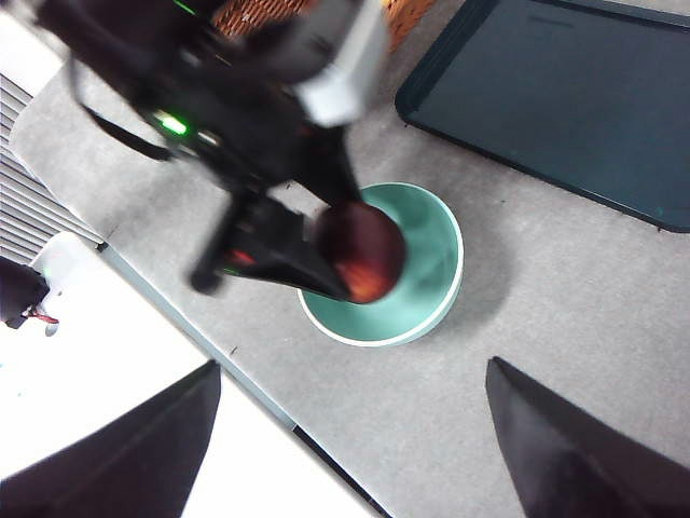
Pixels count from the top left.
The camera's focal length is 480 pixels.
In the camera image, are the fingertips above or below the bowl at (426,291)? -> The fingertips appear below the bowl at (426,291) in the camera image.
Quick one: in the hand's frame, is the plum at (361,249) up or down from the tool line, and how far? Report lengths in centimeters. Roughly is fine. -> Shift 2 centimeters down.
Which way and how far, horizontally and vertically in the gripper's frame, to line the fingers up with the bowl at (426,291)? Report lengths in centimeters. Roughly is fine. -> It's 5 centimeters right and 8 centimeters down.
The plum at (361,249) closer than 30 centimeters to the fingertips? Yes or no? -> Yes
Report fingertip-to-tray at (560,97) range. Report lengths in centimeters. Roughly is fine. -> The gap is 34 centimeters.
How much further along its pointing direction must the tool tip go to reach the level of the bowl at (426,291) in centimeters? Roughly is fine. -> 21 centimeters forward.
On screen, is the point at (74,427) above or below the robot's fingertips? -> The point at (74,427) appears below the robot's fingertips in the picture.
